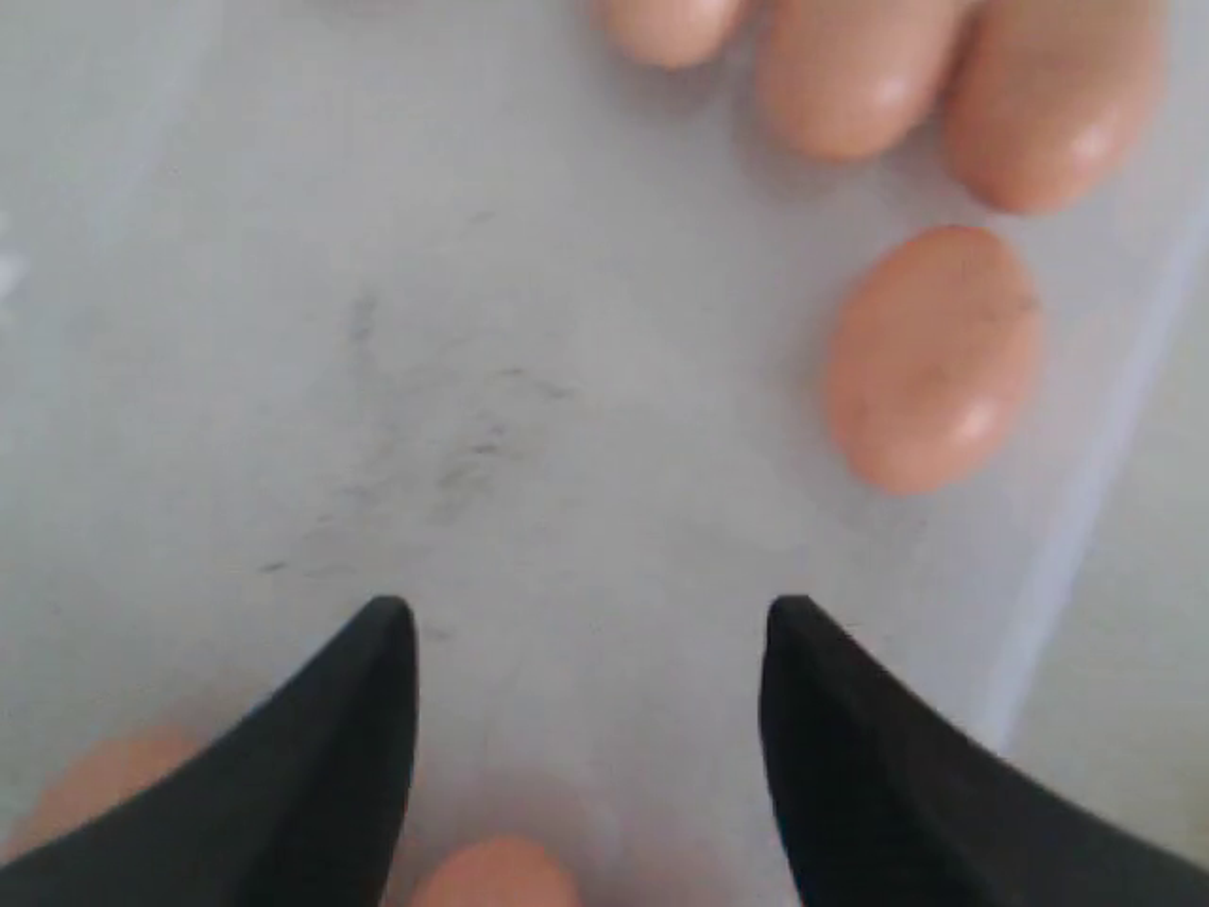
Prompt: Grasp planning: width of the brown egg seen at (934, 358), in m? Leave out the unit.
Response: 0.041

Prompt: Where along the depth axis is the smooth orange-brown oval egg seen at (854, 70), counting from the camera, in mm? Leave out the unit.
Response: 186

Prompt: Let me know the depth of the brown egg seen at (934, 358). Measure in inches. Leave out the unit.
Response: 7.3

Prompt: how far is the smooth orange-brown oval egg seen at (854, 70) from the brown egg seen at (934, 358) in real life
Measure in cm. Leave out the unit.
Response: 5.9

